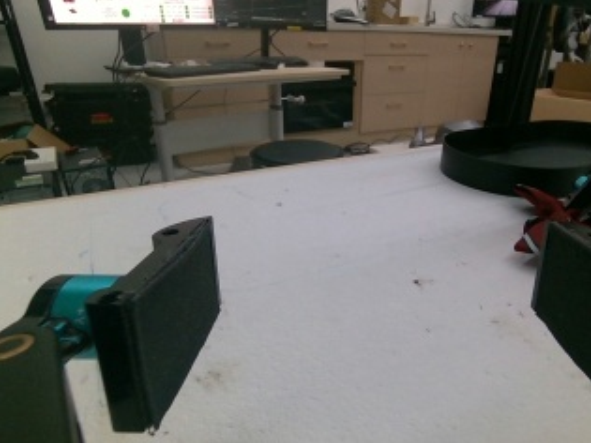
<question>In terms of depth, which comes first from the camera: the point at (351,94) or the point at (128,408)?
1) the point at (128,408)
2) the point at (351,94)</question>
<answer>1)</answer>
<question>In terms of depth, which comes first from the camera: the point at (75,64) or the point at (374,265)?
1) the point at (374,265)
2) the point at (75,64)</question>
<answer>1)</answer>
<question>In terms of depth, which comes first from the camera: the point at (301,109) or the point at (428,323)?
1) the point at (428,323)
2) the point at (301,109)</question>
<answer>1)</answer>
<question>What's the depth to the point at (128,115)?
1) 7.0 ft
2) 13.3 ft</question>
<answer>1)</answer>
